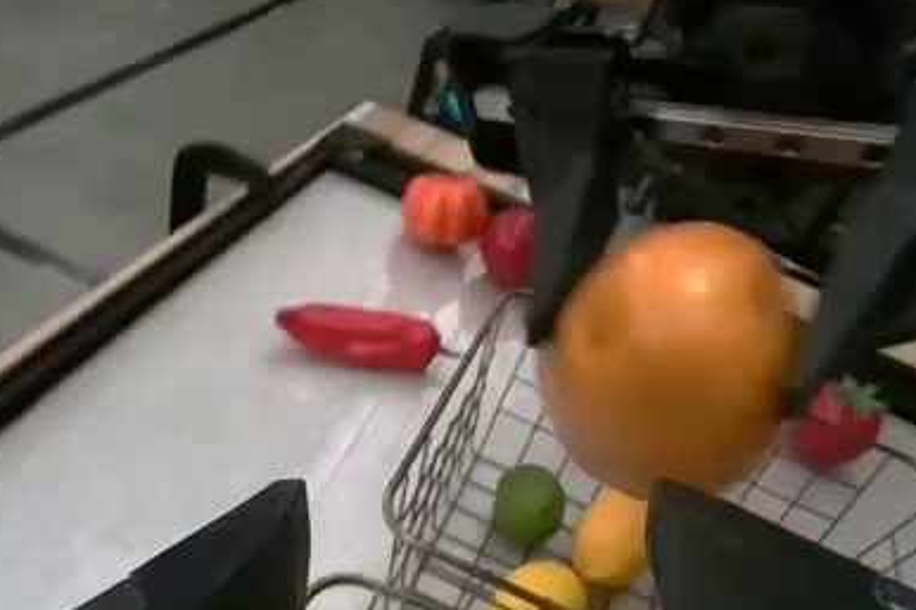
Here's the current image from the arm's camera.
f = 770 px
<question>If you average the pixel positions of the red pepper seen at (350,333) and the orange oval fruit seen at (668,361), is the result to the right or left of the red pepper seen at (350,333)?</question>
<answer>right</answer>
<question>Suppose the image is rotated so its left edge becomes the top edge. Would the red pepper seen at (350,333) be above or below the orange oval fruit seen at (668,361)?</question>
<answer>above</answer>
